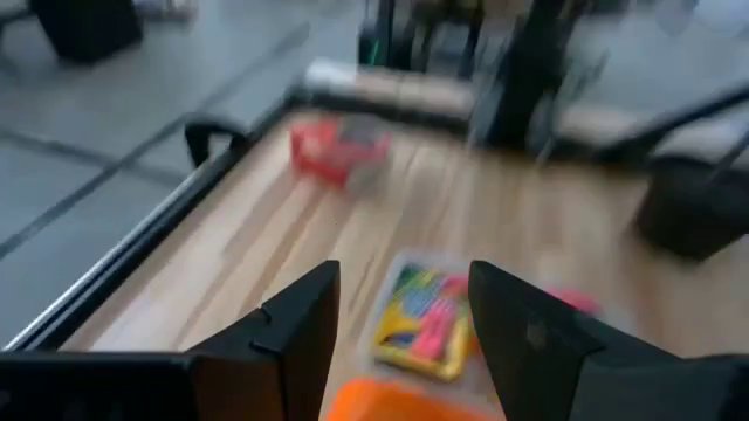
[request] how far is the spot at <439, 322> away from the gripper tips
(Unit: centimetres) Roughly is fine.
[reply] 27 cm
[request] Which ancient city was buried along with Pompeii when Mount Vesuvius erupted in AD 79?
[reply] Herculaneum
[request] gripper to the spot at <412, 305>: go left or go right?
[reply] right
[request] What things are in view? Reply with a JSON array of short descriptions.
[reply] ["black gripper fingers", "wooden tabletop with a dark edge", "yellow, pink and blue packet", "bright orange object", "blurry red object", "dark equipment", "grey floor"]
[request] Measured only along the gripper's pointing direction, how far away from the fingertips is the spot at <412, 305> (centimetres)? Roughly is fine.
[reply] 23 cm
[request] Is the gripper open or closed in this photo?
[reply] Open
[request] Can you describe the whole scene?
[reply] A black two-fingered gripper reaches over a light wooden table with a dark edge, with a grey floor beyond it. Blurry, colourful items lie on the table, including a yellow, pink and blue packet, something bright orange and a red object farther back. Dark equipment stands around the far side and right of the table.
